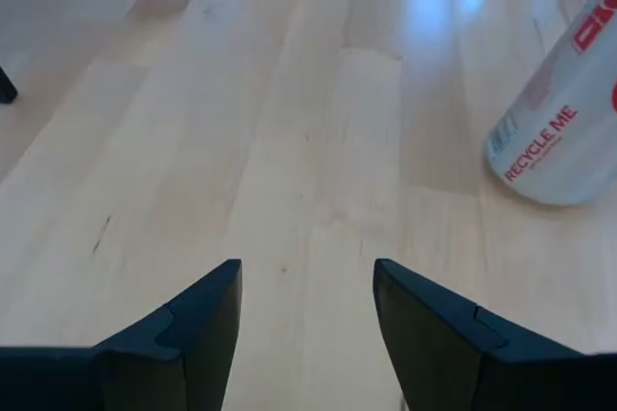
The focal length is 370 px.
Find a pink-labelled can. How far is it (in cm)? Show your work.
Position in the image: (559, 146)
Edge pixels: (559, 40), (559, 203)
Apparent size = 203 - 40 = 163 px
Physical size ~ 8.7 cm
Distance from the camera = focal length * physical size / apparent size = 370 * 8.7 / 163 = 19.7 cm
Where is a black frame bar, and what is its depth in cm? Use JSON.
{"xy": [2, 95], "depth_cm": 25.1}
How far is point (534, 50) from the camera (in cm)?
29.8
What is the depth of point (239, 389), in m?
0.161
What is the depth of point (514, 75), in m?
0.280
